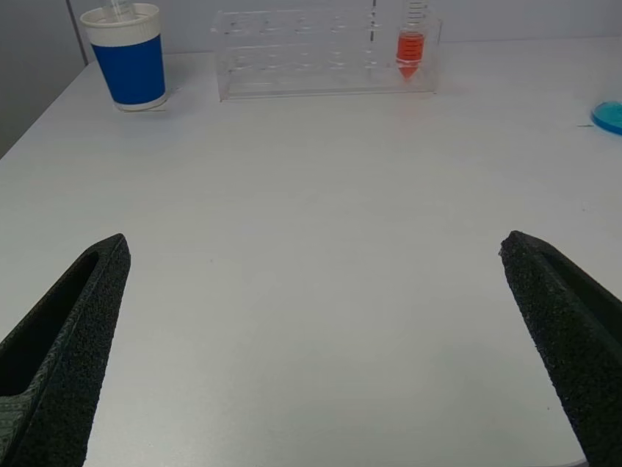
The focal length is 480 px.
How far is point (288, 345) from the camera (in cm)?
27.2
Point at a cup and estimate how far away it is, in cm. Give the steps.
Pixel: (127, 35)
Endpoints: (98, 62), (161, 53)
Span in pixels = √((161 - 98)² + (62 - 53)²) = 64 px
Real span ≈ 6.6 cm
Distance from the camera = focal length × real span / span in pixels = 480 × 6.6 / 64 = 49.5 cm
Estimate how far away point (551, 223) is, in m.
0.341
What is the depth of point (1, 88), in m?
0.748
